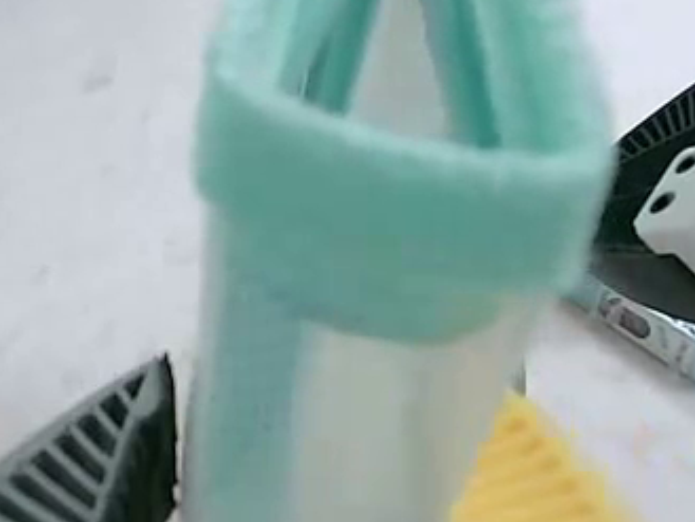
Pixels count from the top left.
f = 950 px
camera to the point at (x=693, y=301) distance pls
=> 7.7 in
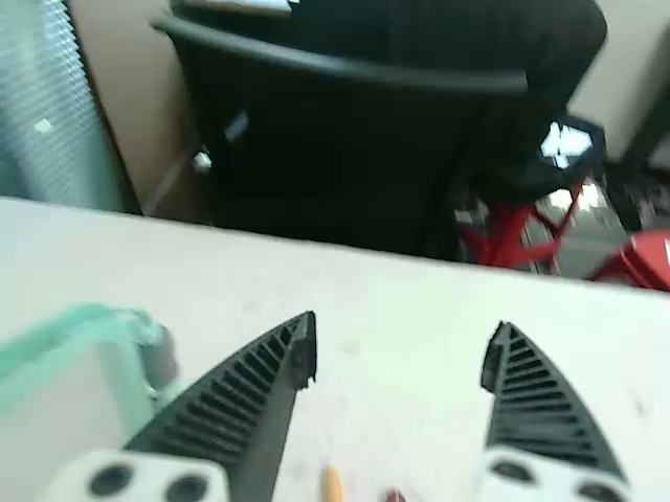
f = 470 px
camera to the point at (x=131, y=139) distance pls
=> 51.2 in
